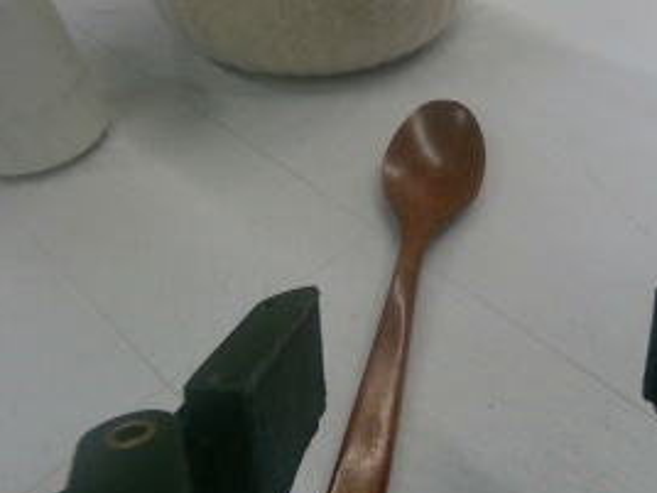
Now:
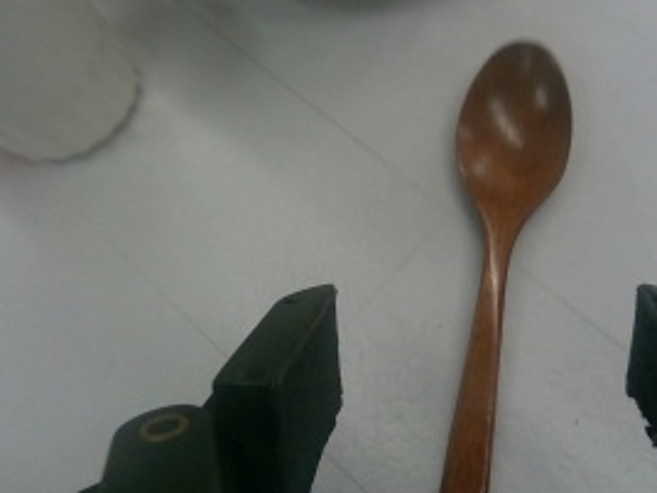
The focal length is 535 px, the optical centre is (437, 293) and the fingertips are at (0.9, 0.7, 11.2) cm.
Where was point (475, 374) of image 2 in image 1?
[379, 359]
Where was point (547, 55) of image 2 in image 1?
[464, 108]
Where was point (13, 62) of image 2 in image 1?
out of view
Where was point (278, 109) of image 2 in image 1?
[228, 152]
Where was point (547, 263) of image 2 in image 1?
[463, 268]
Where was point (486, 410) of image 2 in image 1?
[390, 392]
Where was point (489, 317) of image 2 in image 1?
[396, 308]
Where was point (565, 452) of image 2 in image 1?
[478, 437]
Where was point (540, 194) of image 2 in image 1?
[455, 212]
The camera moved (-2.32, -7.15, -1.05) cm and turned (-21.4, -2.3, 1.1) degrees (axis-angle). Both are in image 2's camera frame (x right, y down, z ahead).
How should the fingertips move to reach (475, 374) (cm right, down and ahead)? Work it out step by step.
In image 1: (379, 359)
Lens distortion: small
Corrected for the turn = (379, 359) rotated by (21.4, 2.3, -1.1) degrees = (399, 157)
Parallax in y = 157 − 374 = -217 px
Pixels from centre = 157 − 293 = -136 px
Depth = (focal length × move down − pixels from centre × move ahead) / parallax = (535 × (-7.15) − (-136) × (-1.05)) / (-217) = (-3825.25 − 142.8) / (-217) = -3968.05 / (-217) = 18.3 cm
Right of the camera = (x − centre x) × depth / focal length = (475 − 437) × 18.3 / 535 = 1.3 cm
Down from the camera = (y − centre y) × depth / focal length = (374 − 293) × 18.3 / 535 = 2.8 cm
From the fingertips = (right, down, depth) − fingertips = (1.3, 2.8, 18.3) − (0.9, 0.7, 11.2) = (0.4, 2.1, 7.1) cm
If I closed now, would that point be between the fingertips? no
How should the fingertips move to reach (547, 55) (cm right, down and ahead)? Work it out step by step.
In image 1: (464, 108)
Lens distortion: small
Corrected for the turn = (464, 108) rotated by (21.4, 2.3, -1.1) degrees = (488, -166)
Parallax in y = -166 − 55 = -221 px
Pixels from centre = -166 − 293 = -459 px
Depth = (focal length × move down − pixels from centre × move ahead) / parallax = (535 × (-7.15) − (-459) × (-1.05)) / (-221) = (-3825.25 − 481.95) / (-221) = -4307.2 / (-221) = 19.5 cm
Right of the camera = (x − centre x) × depth / focal length = (547 − 437) × 19.5 / 535 = 4.0 cm
Down from the camera = (y − centre y) × depth / focal length = (55 − 293) × 19.5 / 535 = -8.7 cm
From the fingertips = (right, down, depth) − fingertips = (4.0, -8.7, 19.5) − (0.9, 0.7, 11.2) = (3.1, -9.4, 8.3) cm
If I closed now, would that point be between the fingertips? no
